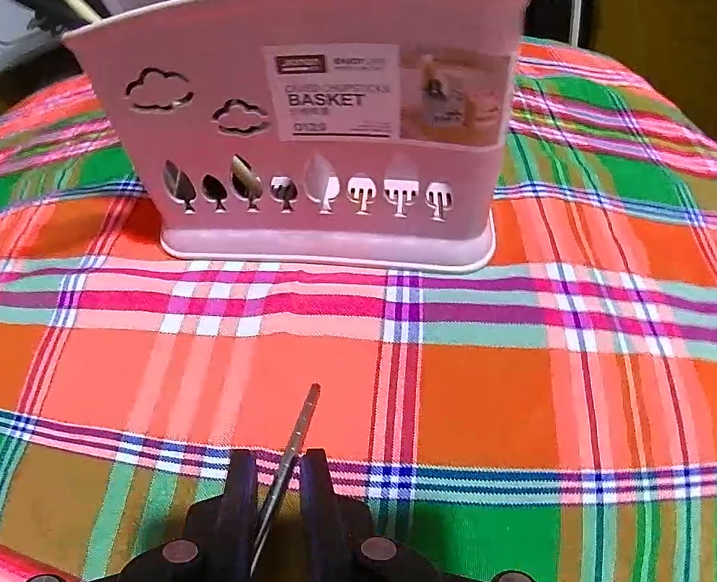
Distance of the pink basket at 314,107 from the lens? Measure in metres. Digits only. 0.128
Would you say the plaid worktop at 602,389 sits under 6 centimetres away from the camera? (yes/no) no
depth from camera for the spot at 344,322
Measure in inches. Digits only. 6.0
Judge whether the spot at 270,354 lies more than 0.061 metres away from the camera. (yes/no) yes
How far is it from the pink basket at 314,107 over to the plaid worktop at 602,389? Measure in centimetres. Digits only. 12.8
